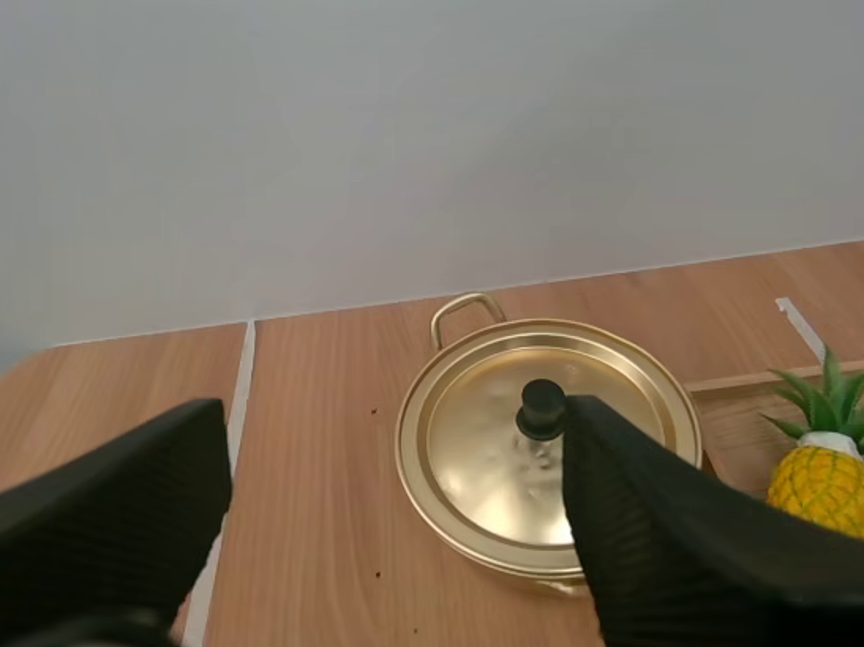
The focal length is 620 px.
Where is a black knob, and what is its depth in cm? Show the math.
Position in the image: (540, 414)
Edges: (538, 439), (543, 380)
Size in pixels = sqrt((543 - 538)**2 + (439 - 380)**2) = 59 px
True size ~ 3.4 cm
Distance from the camera = focal length * true size / size in pixels = 620 * 3.4 / 59 = 35.7 cm
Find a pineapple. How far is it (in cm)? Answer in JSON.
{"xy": [822, 485], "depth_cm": 31.9}
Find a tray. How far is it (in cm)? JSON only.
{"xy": [744, 447], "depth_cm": 40.2}
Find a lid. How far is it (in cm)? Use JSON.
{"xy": [482, 422], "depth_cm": 35.6}
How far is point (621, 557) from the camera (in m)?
0.082
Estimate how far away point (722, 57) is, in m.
0.434
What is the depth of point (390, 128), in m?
0.443
